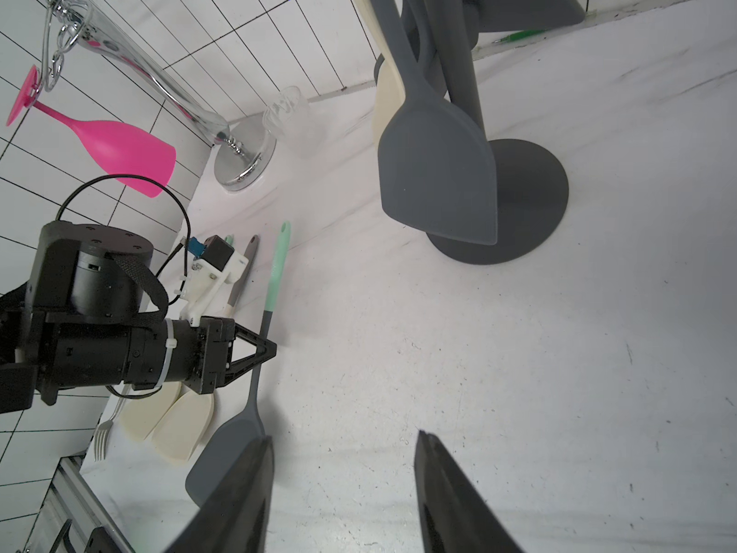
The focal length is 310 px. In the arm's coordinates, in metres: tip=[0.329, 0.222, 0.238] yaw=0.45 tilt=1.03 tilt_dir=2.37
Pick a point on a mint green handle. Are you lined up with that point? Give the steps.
Mint green handle: pixel (284, 237)
Where the gripper would land, going straight down: (467, 451)
Offset right in the image ≈ -0.223 m
Offset up in the image ≈ 0.271 m
Image right, in the arm's axes = (cos(yaw), sin(yaw)) = (cos(0.45), sin(0.45)) = (0.900, 0.435)
Image up, in the arm's axes = (-sin(yaw), cos(yaw)) = (-0.435, 0.900)
Move = offset right · image right + offset up · image up = -0.223 · (0.900, 0.435) + 0.271 · (-0.435, 0.900) = (-0.319, 0.147) m
New position = tip + move = (0.329, 0.222) + (-0.319, 0.147) = (0.010, 0.369) m
Distance to move = √((-0.319)² + 0.147²) = 0.351 m
Lined up (within 0.02 m)? 0.351 ≥ 0.02, so no
